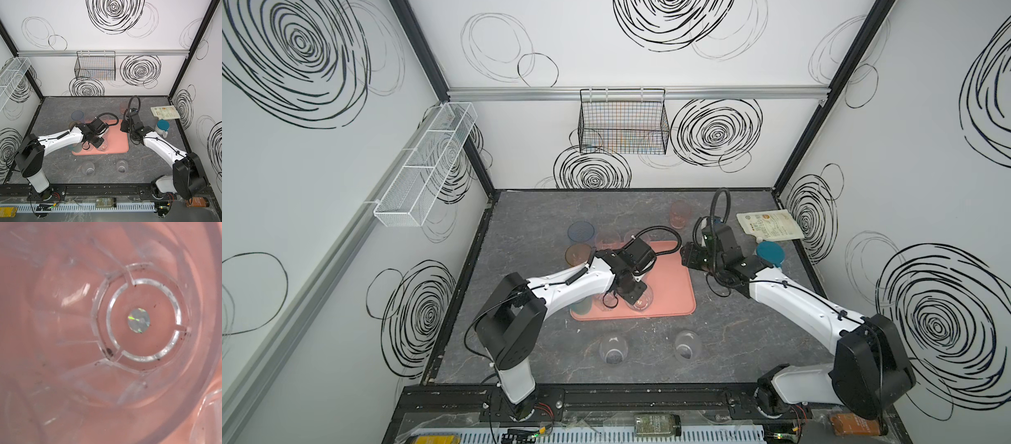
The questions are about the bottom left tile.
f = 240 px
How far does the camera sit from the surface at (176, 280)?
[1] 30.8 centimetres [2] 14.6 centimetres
[2]
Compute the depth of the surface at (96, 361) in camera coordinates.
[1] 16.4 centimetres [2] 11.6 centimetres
[1]
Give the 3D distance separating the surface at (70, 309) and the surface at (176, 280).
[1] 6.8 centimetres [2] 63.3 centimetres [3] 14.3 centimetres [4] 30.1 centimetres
[1]
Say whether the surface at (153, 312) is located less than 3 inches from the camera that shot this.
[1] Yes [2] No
[2]
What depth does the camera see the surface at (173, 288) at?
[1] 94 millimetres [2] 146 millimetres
[2]
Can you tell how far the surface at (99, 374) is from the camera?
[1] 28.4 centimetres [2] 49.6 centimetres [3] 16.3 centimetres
[3]
